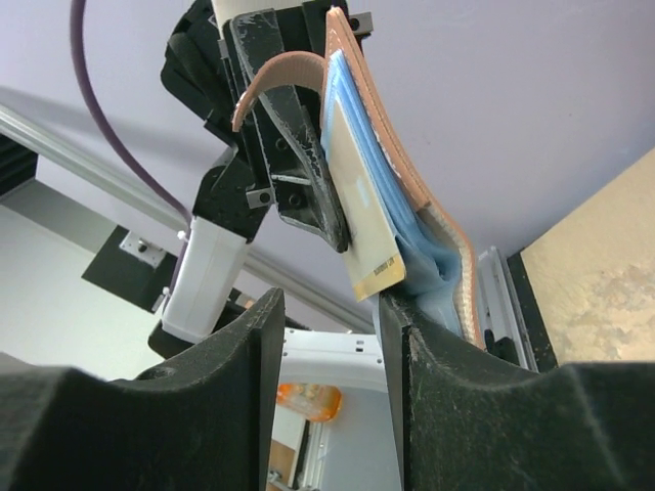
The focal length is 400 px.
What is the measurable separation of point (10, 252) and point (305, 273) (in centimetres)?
290.4

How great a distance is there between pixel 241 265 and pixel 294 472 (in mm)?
2771

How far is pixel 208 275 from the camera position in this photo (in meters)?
0.396

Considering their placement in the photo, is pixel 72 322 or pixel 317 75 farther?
pixel 72 322

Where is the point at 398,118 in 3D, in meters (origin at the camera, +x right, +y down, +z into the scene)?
(0.094, -0.194, 0.585)

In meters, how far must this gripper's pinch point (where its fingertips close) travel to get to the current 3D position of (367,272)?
0.016

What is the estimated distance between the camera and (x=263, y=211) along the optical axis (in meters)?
0.332

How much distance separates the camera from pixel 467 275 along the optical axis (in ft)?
0.368

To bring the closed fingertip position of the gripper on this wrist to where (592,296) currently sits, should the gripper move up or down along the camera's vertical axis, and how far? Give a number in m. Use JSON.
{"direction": "down", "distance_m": 0.039}

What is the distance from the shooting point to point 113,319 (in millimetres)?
2739

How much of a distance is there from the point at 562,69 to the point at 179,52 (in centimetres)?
47.6

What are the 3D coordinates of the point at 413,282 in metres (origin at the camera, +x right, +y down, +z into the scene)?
(0.024, 0.010, 0.122)

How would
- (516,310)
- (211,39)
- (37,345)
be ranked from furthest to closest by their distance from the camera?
(37,345) → (516,310) → (211,39)

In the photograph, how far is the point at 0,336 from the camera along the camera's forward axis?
7.825ft

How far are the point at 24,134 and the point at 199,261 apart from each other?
53.5 centimetres

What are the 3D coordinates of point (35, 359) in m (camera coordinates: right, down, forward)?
(-1.799, 0.654, 2.386)

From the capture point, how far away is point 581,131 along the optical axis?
21.68 inches

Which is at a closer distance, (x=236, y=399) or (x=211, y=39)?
(x=236, y=399)

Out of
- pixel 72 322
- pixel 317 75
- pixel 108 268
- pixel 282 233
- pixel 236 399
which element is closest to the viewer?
pixel 236 399

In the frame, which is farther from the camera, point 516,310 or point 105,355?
point 105,355

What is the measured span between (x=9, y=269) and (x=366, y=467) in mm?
2989

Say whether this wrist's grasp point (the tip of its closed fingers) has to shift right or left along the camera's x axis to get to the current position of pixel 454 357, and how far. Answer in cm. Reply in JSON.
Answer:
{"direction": "right", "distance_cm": 2.6}

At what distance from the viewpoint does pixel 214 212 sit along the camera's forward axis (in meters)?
0.340

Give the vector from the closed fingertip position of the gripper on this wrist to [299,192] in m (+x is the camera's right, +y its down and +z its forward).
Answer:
(-0.018, -0.048, 0.070)

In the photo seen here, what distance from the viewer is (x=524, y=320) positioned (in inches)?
22.27

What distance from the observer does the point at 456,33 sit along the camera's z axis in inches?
19.81

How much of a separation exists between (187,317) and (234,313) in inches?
2.96
